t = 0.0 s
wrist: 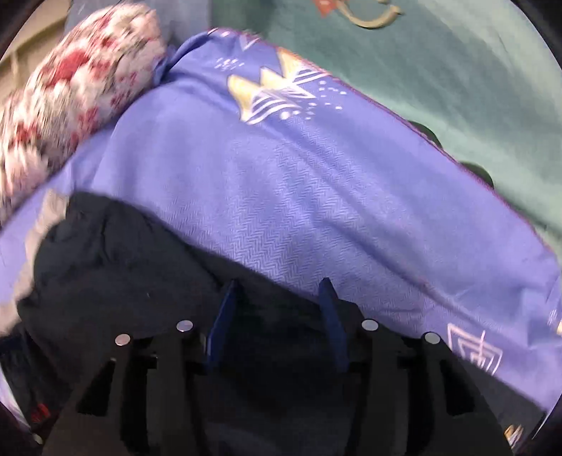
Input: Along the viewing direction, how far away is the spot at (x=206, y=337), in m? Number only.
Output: 0.07
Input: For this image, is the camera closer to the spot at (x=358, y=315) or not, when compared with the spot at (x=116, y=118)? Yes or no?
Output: yes
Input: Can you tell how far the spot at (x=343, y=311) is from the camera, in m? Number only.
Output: 0.09
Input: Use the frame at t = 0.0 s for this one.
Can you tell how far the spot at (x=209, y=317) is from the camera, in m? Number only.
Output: 0.08
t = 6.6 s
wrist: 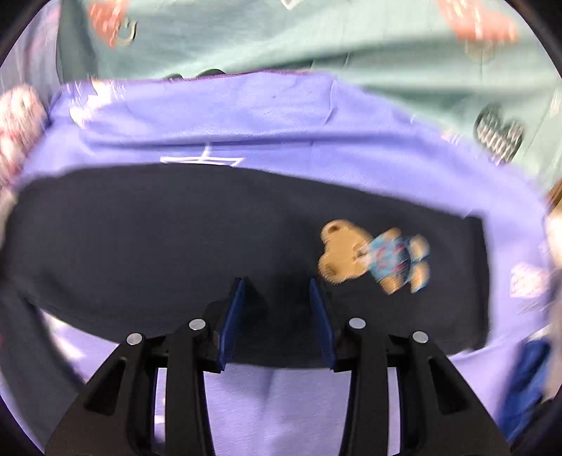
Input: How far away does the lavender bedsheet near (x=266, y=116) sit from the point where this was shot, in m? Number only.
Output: 0.21
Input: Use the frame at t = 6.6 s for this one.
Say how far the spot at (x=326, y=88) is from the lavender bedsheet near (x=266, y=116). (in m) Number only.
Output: 0.09
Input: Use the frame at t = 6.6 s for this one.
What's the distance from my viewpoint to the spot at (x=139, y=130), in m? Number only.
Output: 0.20
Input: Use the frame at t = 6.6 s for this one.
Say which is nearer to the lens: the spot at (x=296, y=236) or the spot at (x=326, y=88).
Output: spot at (x=296, y=236)
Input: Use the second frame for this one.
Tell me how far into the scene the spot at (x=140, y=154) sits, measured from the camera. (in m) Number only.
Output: 0.19
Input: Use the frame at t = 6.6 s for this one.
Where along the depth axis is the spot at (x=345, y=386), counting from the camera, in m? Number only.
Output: 0.11
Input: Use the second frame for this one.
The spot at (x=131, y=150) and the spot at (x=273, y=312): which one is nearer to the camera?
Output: spot at (x=273, y=312)
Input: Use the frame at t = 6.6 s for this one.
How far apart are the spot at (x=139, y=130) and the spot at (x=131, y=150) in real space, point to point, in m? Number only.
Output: 0.03
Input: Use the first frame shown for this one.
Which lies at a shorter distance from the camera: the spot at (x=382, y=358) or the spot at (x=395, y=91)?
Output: spot at (x=382, y=358)
